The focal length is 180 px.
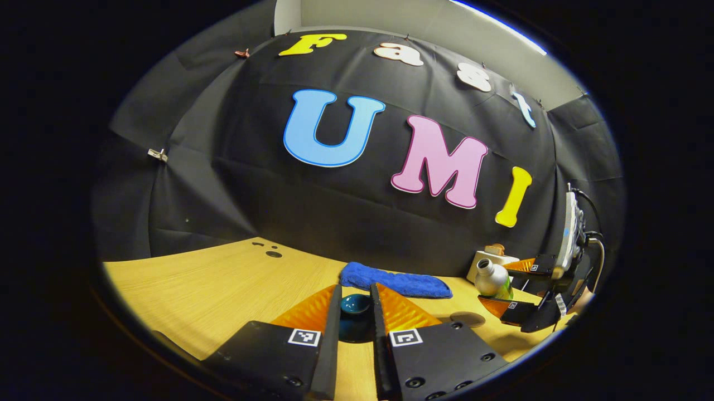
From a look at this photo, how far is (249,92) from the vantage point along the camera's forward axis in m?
0.49

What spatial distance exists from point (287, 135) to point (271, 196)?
0.25 m

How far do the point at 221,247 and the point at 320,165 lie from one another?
1.415 feet

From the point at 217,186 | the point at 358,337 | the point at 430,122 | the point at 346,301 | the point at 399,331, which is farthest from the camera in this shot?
the point at 430,122

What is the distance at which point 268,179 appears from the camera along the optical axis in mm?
557

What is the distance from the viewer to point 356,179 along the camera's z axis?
57.2 cm

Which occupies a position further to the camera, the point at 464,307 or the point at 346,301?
the point at 464,307

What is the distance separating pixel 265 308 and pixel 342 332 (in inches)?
8.23

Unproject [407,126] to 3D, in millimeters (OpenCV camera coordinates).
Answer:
(188, -334, 568)

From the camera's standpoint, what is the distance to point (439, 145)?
1.844 feet

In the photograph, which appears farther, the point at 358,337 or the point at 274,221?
the point at 274,221

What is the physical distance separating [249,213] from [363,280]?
1.582ft

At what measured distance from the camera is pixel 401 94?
566 millimetres

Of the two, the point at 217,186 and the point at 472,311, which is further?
the point at 217,186

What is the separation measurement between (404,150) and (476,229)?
44.7 cm

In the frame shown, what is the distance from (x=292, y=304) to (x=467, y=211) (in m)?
0.65

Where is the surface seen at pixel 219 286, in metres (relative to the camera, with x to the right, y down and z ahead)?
(-0.245, 0.163, 0.219)

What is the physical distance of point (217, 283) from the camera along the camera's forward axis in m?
0.23

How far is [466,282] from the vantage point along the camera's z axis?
0.58m

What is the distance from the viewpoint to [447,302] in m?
0.38

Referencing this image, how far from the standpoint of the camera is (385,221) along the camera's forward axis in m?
0.59

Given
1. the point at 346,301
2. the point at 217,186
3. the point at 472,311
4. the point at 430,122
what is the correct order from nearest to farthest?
the point at 346,301 → the point at 472,311 → the point at 217,186 → the point at 430,122

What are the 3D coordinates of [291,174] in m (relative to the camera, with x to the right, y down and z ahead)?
(-0.215, -0.123, 0.562)
